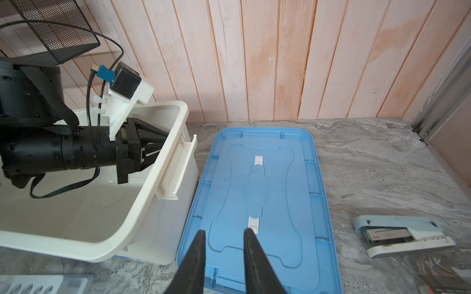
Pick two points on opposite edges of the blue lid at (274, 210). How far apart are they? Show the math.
True size: about 25.3 cm
Edges: (190, 210), (328, 210)
Apparent size = 328 - 190 = 138 px
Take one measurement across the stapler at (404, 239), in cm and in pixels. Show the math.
True size: about 5.1 cm
Edges: (404, 216), (404, 254)
Apparent size = 254 - 216 = 38 px
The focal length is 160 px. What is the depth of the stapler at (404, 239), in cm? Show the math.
Distance from the camera = focal length * true size / apparent size = 160 * 5.1 / 38 = 21.5 cm
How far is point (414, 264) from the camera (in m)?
0.230
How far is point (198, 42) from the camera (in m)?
0.387
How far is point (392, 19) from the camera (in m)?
0.301
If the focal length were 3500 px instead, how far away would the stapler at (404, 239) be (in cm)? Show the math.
Distance from the camera = focal length * true size / apparent size = 3500 * 5.1 / 38 = 469.7 cm
